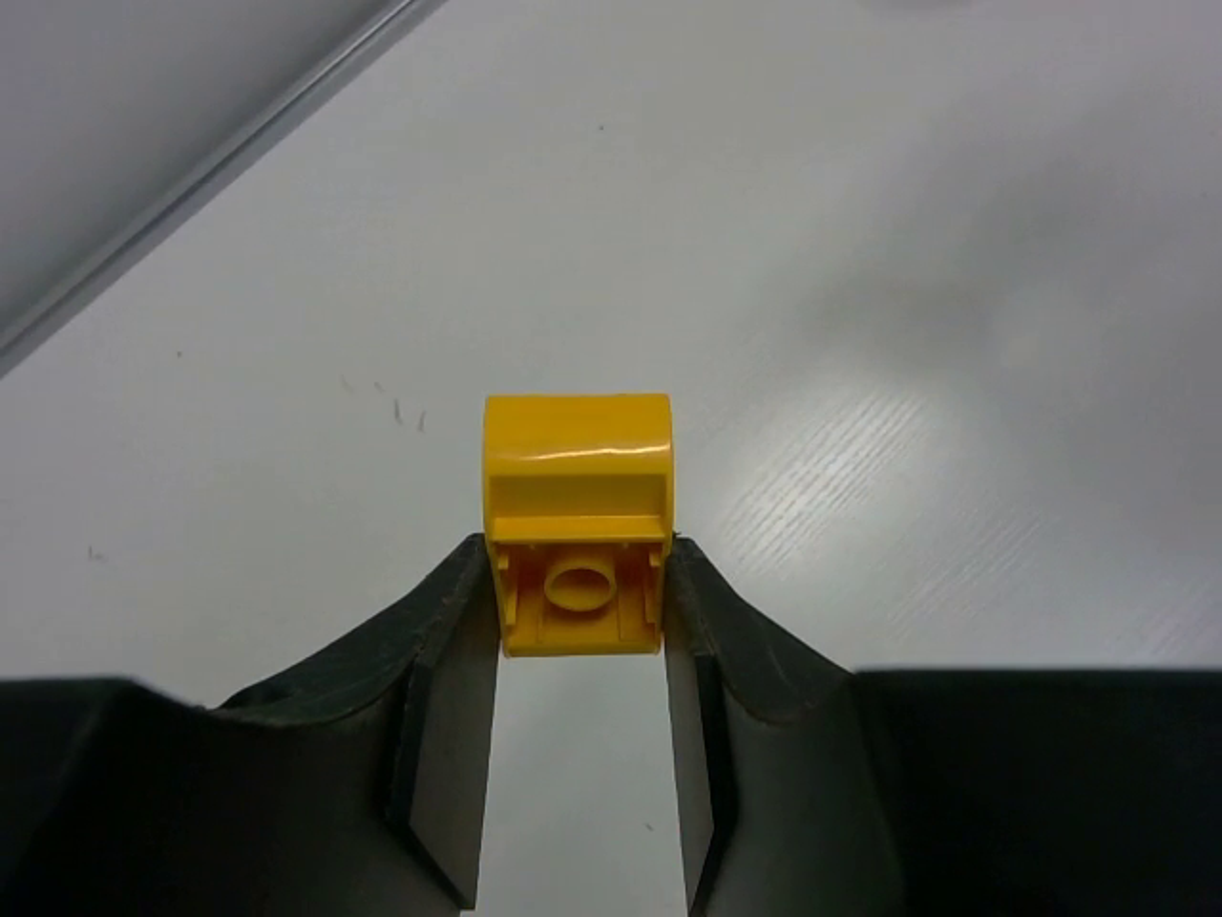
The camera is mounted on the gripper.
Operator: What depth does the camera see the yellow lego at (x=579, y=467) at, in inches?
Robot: 5 in
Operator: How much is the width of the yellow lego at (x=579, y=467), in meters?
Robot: 0.03 m
